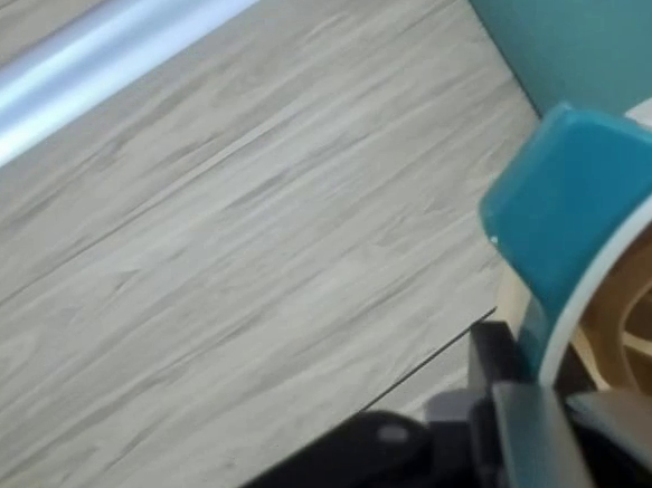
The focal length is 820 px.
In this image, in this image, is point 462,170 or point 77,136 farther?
point 462,170

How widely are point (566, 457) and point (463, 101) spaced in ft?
4.741

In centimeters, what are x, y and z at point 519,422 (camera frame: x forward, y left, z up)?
(11.5, -2.8, -2.6)

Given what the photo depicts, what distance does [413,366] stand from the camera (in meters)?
1.477

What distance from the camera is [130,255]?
4.515ft

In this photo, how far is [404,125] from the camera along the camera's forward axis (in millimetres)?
1478

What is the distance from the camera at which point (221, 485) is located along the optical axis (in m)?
1.400

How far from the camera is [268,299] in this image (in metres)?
1.422

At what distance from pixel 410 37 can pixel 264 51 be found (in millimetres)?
268

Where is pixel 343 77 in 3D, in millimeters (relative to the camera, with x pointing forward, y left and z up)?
(1460, -33, 295)

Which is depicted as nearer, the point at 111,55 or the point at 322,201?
the point at 111,55

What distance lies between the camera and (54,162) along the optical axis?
1.357m

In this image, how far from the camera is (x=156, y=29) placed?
0.266 metres

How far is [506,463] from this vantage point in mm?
102

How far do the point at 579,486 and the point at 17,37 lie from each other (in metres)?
1.408

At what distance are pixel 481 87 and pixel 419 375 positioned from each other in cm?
54.3

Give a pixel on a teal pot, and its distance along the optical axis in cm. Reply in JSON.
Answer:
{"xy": [614, 193], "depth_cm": 12.8}

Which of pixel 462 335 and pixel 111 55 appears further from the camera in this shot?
pixel 462 335
